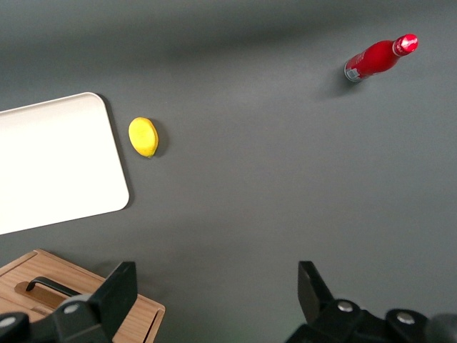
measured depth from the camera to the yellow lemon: 57.4 centimetres
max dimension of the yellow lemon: 8.5 centimetres
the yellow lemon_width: 5.5 centimetres
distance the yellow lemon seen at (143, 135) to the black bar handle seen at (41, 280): 35.0 centimetres
